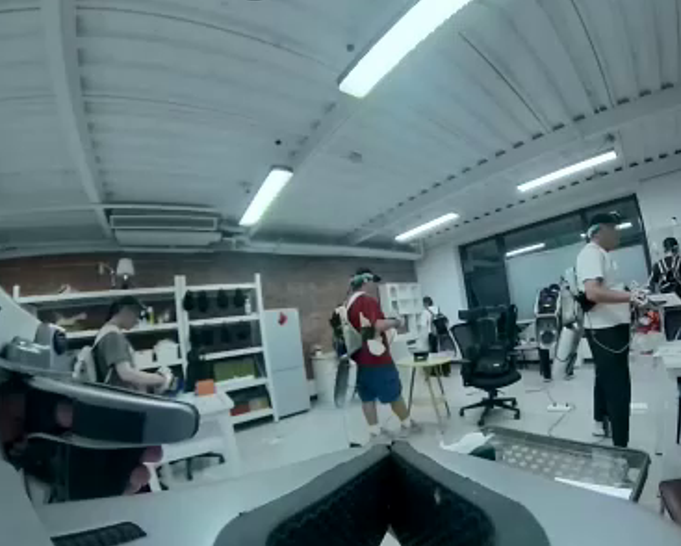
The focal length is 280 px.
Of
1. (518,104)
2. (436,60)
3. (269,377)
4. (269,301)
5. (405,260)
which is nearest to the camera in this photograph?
(436,60)

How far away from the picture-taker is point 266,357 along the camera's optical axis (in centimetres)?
374.9

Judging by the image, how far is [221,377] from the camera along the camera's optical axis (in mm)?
3592

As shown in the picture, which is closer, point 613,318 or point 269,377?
point 613,318

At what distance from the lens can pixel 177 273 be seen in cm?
400.6

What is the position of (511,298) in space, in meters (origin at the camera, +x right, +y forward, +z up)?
(3.140, 4.599, -0.408)

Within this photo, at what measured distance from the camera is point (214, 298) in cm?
363.3

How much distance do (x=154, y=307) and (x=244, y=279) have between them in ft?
4.541

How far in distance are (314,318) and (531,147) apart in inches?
160.22

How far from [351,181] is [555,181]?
10.087 feet

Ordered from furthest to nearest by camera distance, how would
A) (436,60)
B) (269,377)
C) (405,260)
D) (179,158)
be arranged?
1. (405,260)
2. (269,377)
3. (179,158)
4. (436,60)

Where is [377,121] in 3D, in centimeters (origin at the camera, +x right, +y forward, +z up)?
(30.3, 245.5, 139.1)

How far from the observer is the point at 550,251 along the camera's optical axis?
13.305ft

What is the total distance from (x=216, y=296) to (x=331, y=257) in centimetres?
226.8

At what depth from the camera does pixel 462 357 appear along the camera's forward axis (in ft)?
8.761

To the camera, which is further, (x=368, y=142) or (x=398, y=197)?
(x=398, y=197)

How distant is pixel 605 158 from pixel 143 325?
5.586m

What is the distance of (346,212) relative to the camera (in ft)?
14.671

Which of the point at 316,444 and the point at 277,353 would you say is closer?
the point at 316,444

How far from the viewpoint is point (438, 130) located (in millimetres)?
2570

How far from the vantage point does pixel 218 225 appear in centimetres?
381.9

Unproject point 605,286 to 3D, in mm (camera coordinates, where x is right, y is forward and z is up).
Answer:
(1599, 1267, -36)

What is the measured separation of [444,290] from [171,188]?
16.390 ft
